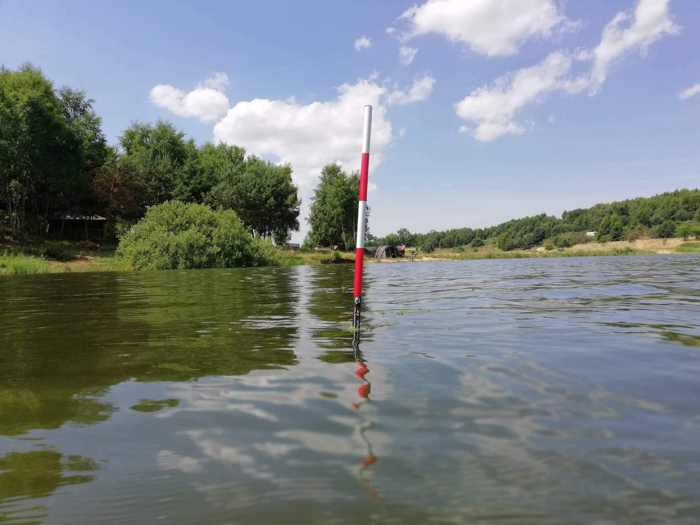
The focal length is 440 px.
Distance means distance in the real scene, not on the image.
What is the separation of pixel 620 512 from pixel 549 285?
40.5ft

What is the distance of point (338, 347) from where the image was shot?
481cm

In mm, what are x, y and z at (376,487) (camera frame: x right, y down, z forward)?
(114, 973, 1907)

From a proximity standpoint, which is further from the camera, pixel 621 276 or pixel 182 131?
pixel 182 131

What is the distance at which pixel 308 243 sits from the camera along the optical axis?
71438 mm

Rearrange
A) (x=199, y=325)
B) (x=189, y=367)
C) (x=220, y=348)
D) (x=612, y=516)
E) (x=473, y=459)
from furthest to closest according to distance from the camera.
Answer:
(x=199, y=325) → (x=220, y=348) → (x=189, y=367) → (x=473, y=459) → (x=612, y=516)

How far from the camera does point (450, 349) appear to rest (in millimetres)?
4613

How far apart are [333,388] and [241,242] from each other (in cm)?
3428

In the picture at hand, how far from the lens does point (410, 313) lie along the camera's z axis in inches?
296

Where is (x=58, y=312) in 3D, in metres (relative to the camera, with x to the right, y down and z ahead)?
(-5.57, 0.96, 8.41)

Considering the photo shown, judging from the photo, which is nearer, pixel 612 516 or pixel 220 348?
pixel 612 516

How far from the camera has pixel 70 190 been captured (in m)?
48.6

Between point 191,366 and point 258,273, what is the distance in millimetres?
21459

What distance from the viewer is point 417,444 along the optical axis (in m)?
2.32

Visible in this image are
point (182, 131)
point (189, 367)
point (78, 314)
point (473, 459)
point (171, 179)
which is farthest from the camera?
point (182, 131)

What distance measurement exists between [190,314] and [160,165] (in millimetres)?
54265

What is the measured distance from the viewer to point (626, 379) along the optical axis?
11.5 feet

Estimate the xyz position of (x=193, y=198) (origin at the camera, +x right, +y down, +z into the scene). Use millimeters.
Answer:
(-20381, -8375, 57344)

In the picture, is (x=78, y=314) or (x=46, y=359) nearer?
(x=46, y=359)

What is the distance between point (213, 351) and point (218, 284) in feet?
38.2

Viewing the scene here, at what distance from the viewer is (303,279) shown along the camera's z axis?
64.7 ft

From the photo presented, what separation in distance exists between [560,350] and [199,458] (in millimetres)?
3716

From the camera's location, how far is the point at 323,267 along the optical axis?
38.9m
